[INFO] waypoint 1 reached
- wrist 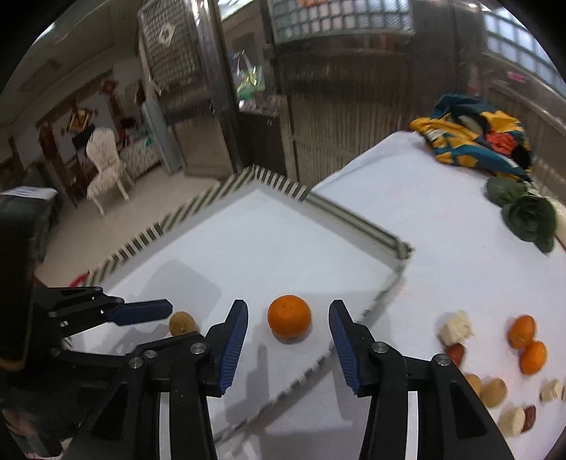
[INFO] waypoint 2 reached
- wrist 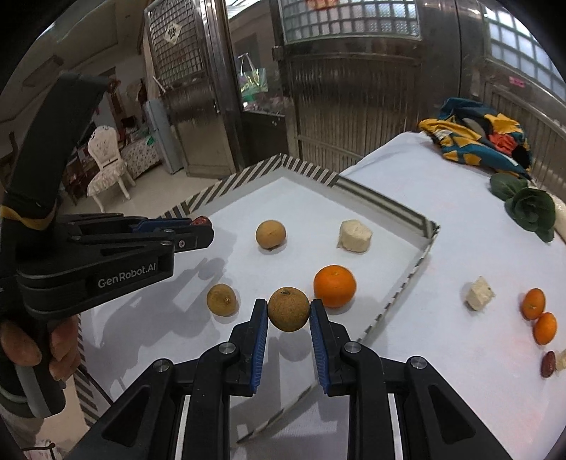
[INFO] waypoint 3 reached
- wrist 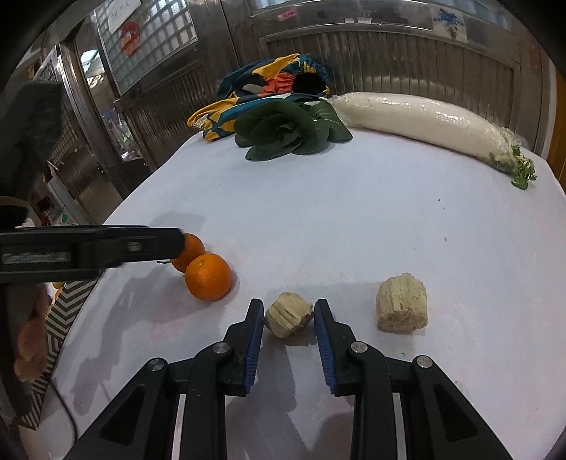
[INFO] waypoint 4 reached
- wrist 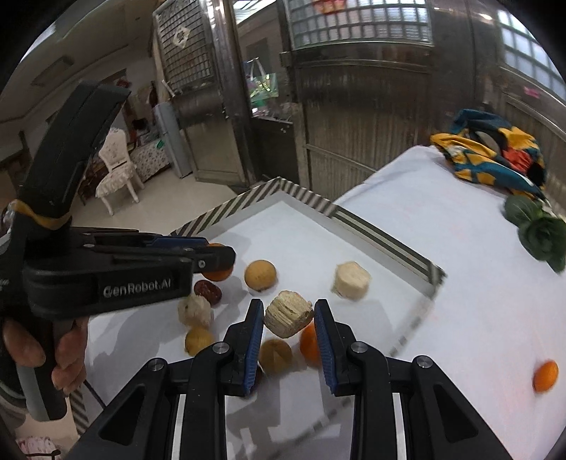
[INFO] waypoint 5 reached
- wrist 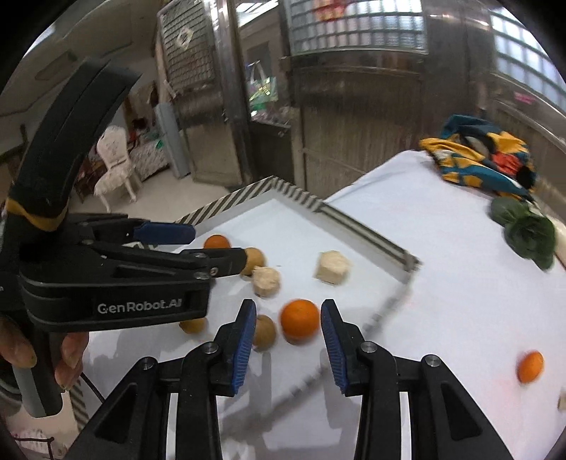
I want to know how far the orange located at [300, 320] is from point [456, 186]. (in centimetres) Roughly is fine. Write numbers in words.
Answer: forty-one centimetres
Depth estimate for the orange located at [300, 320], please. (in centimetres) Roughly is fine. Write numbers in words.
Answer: fifteen centimetres
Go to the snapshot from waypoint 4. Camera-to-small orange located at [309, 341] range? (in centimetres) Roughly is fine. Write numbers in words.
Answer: thirteen centimetres
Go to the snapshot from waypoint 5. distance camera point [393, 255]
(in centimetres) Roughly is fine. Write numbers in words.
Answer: nineteen centimetres
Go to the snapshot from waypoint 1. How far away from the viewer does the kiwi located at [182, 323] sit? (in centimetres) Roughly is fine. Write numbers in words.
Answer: sixteen centimetres
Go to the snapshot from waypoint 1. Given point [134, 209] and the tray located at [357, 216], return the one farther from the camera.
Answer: point [134, 209]
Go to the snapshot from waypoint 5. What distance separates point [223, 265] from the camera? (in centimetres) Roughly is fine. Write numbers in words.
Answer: twelve centimetres
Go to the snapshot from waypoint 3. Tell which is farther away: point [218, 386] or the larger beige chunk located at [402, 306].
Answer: the larger beige chunk located at [402, 306]
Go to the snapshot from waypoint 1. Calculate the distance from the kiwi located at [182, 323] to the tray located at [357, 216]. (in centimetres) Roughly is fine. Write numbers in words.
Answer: seventeen centimetres
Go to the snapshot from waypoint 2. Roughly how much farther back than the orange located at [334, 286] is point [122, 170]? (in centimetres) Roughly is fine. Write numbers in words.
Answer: one hundred eighty-eight centimetres
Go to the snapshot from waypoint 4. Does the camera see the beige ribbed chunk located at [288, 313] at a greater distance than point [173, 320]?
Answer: no
